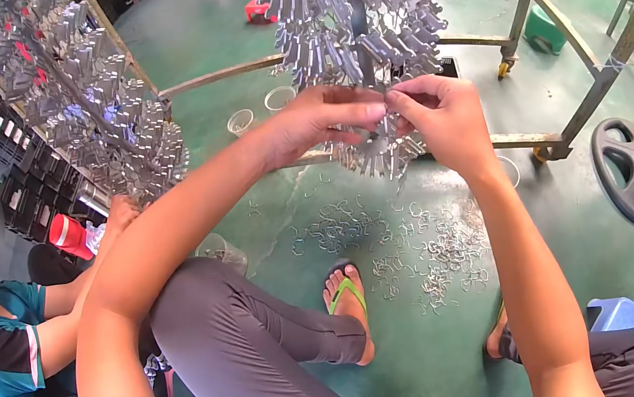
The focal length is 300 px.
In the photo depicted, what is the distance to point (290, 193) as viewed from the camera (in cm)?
91.5

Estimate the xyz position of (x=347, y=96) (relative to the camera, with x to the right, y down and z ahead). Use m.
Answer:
(0.034, -0.125, 0.347)

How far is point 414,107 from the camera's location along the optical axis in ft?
0.901

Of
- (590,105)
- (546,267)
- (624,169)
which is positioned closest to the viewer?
(546,267)

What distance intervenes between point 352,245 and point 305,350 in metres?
0.395

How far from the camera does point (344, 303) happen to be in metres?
0.663

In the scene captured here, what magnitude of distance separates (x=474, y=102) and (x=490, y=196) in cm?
9.3

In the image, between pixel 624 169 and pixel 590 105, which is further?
pixel 624 169

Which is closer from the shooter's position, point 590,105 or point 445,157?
point 445,157

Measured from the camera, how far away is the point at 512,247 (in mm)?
236

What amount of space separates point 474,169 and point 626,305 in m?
0.669

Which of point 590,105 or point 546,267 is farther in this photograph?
point 590,105

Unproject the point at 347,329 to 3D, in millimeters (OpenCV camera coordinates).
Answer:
(54, 263, 553)

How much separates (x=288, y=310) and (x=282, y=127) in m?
0.293

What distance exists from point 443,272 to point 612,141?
0.879 meters

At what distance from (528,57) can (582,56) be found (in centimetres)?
61.9

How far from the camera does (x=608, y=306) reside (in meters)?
0.429

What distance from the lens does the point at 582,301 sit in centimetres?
53.3

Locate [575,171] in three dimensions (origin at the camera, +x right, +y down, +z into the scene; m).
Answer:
(0.838, -0.104, 0.701)

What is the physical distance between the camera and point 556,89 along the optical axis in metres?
0.836

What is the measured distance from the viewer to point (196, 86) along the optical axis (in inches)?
43.47

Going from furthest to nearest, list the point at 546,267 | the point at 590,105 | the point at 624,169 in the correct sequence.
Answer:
the point at 624,169 > the point at 590,105 > the point at 546,267

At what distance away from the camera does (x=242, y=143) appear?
0.964 feet
